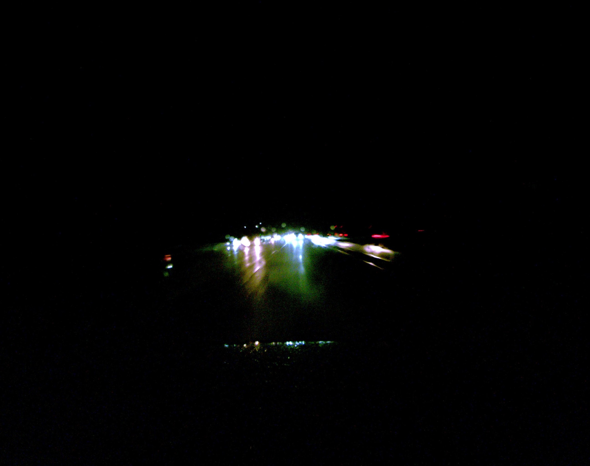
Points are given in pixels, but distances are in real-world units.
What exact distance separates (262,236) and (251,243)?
3.76m

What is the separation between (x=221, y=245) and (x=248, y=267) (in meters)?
40.4

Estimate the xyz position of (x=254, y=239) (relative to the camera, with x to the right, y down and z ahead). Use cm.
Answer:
(-714, 62, 3517)

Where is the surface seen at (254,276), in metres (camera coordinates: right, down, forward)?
(-1.73, 1.68, 8.53)

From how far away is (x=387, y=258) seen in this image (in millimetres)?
7714

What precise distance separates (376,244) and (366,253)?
3864 mm

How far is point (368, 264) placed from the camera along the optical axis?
9479mm

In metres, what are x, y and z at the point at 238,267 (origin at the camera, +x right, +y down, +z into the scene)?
(-3.07, 1.70, 11.11)

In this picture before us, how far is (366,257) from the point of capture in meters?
10.2

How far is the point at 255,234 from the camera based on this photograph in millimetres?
35143

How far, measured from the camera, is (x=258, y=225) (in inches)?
1406

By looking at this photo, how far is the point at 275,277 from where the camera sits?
7.76 meters

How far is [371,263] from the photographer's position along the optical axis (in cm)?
911

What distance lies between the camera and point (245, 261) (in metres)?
13.6

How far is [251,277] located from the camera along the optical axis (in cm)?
817

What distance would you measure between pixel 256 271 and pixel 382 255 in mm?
5505
